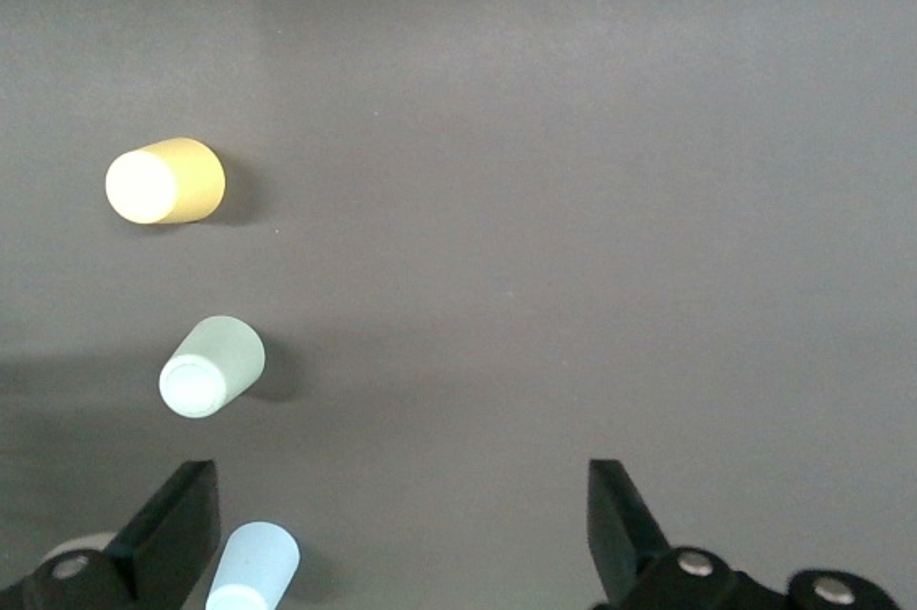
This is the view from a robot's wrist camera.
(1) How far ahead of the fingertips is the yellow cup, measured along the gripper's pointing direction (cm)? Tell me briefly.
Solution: Roughly 34.0 cm.
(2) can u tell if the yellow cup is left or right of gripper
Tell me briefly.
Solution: Left.
